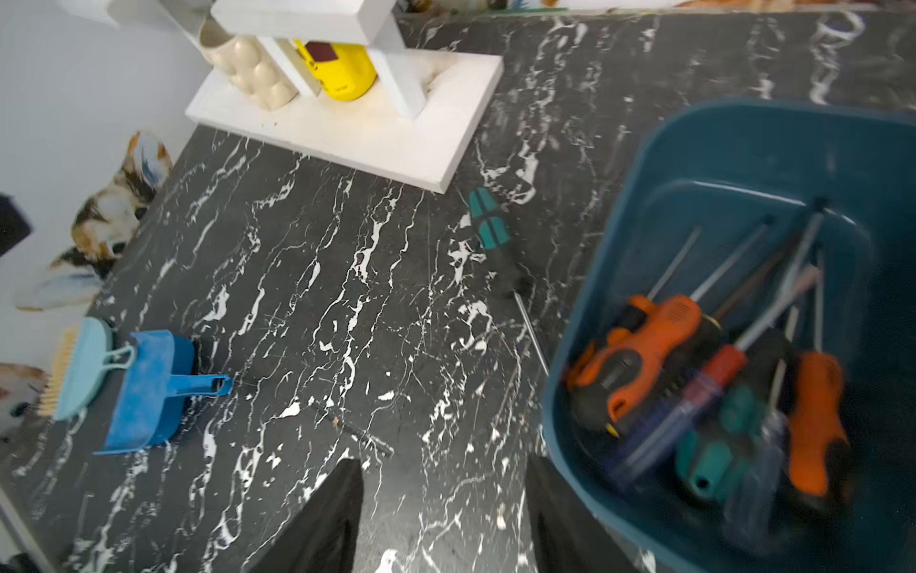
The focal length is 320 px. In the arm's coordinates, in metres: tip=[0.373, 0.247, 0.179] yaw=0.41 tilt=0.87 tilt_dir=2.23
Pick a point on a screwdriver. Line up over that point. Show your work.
Screwdriver: at (818, 452)
Where the gripper would land: (507, 444)
Error right in the image ≈ 0.164 m
Error up in the image ≈ 0.002 m
Image right, in the arm's axes = (cos(yaw), sin(yaw)) = (cos(0.41), sin(0.41)) = (0.917, 0.399)
Image up, in the arm's axes = (-sin(yaw), cos(yaw)) = (-0.399, 0.917)
Move = error right × image right + error up × image up = 0.164 × (0.917, 0.399) + 0.002 × (-0.399, 0.917) = (0.150, 0.067) m
New position = tip + move = (0.373, 0.247) + (0.150, 0.067) = (0.523, 0.314) m
Length of the move = √(0.150² + 0.067²) = 0.164 m
Lined up before moving (within 0.02 m)? 0.164 ≥ 0.02, so no
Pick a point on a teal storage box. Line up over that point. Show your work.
Teal storage box: at (736, 162)
Where the gripper would land: (507, 444)
Error right in the image ≈ 0.176 m
Error up in the image ≈ 0.176 m
Image right, in the arm's axes = (cos(yaw), sin(yaw)) = (cos(0.41), sin(0.41)) = (0.917, 0.399)
Image up, in the arm's axes = (-sin(yaw), cos(yaw)) = (-0.399, 0.917)
Move = error right × image right + error up × image up = 0.176 × (0.917, 0.399) + 0.176 × (-0.399, 0.917) = (0.091, 0.232) m
New position = tip + move = (0.373, 0.247) + (0.091, 0.232) = (0.464, 0.479) m
Length of the move = √(0.091² + 0.232²) = 0.249 m
Lined up before moving (within 0.02 m)? 0.249 ≥ 0.02, so no
